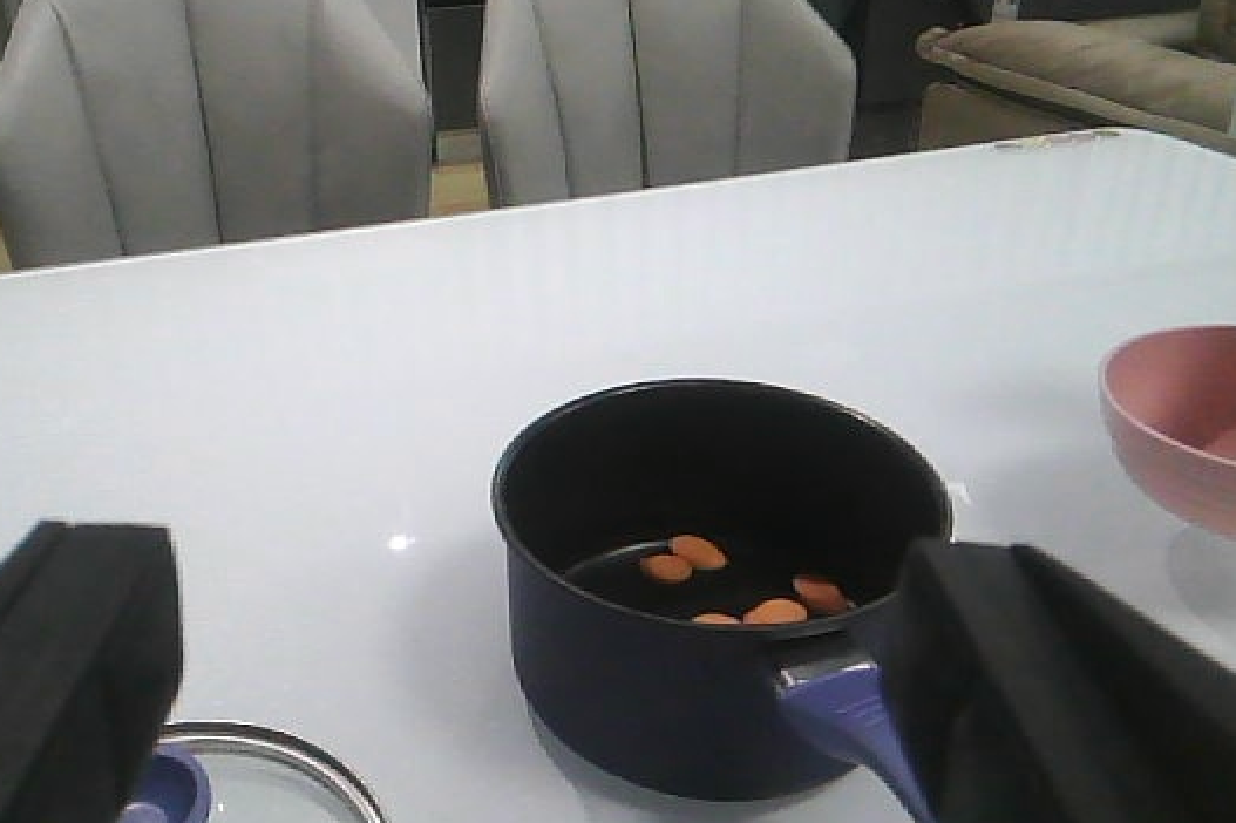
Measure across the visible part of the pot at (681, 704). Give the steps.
True size ≈ 17.4 cm
Opposite edges: (699, 798), (731, 379)
Size in pixels = √((731 − 699)² + (798 − 379)²) = 420 px
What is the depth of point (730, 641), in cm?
36.8
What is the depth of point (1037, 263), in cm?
84.8
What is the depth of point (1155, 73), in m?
1.56
